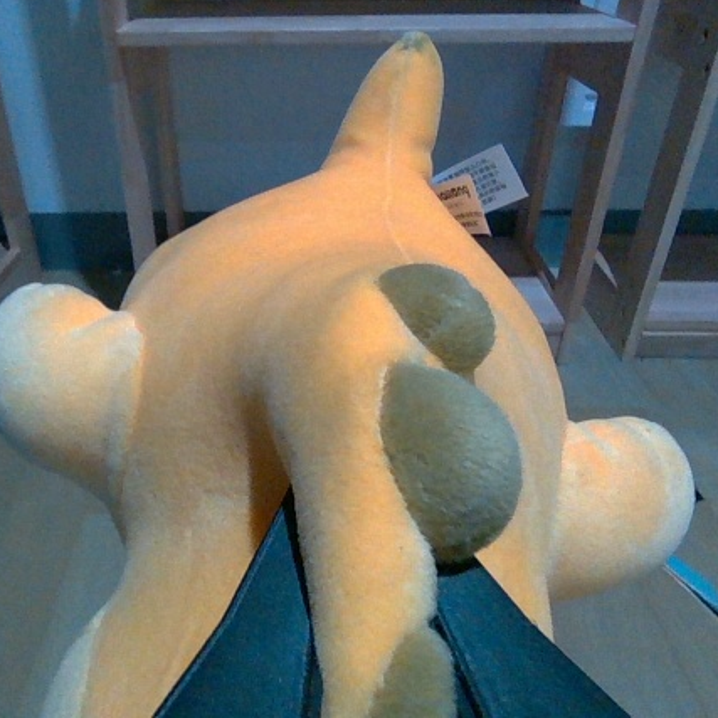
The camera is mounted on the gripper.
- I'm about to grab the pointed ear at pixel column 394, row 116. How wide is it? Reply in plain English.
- Around 27 mm, I'd say.
